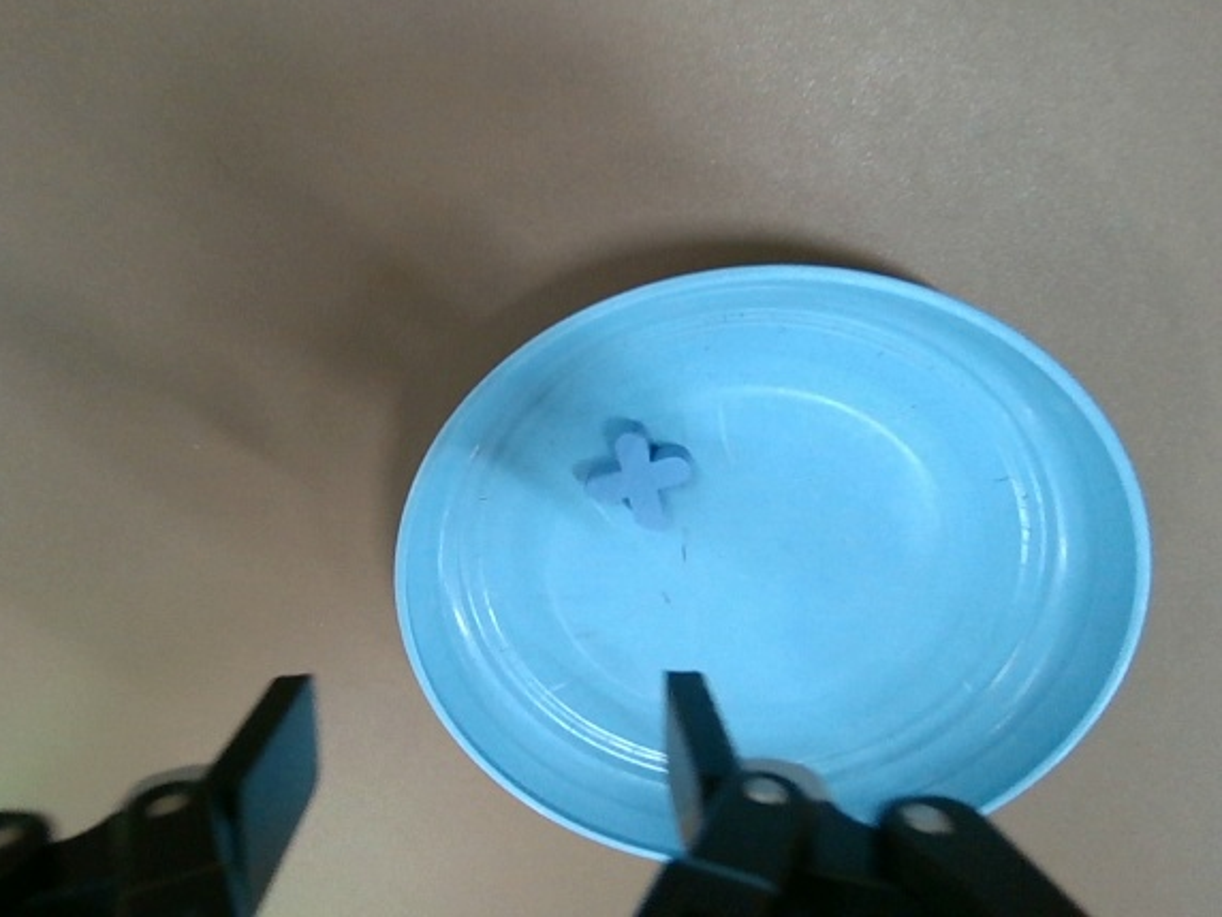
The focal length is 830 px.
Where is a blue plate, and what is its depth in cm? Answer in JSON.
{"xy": [966, 595], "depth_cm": 23.7}
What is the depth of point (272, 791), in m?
0.13
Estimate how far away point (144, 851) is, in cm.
10.1
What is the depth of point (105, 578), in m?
0.27
